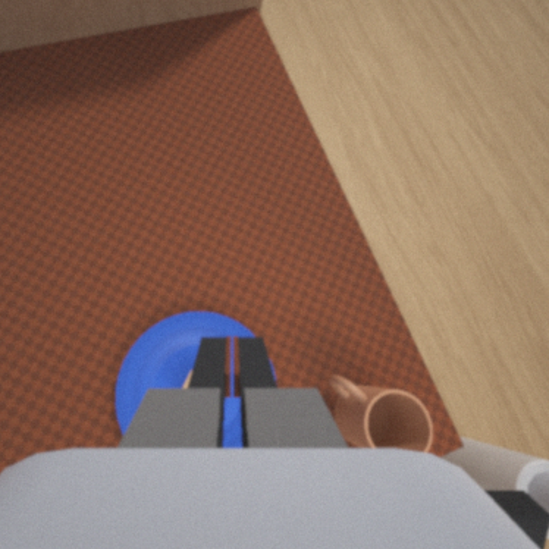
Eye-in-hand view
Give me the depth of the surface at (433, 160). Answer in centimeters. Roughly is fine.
156
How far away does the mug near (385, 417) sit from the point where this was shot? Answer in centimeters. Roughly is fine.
43
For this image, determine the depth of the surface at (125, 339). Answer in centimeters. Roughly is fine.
39
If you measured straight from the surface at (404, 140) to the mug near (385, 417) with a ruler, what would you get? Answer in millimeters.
1446
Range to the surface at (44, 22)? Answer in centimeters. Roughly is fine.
47
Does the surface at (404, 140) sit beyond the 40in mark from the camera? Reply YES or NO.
YES
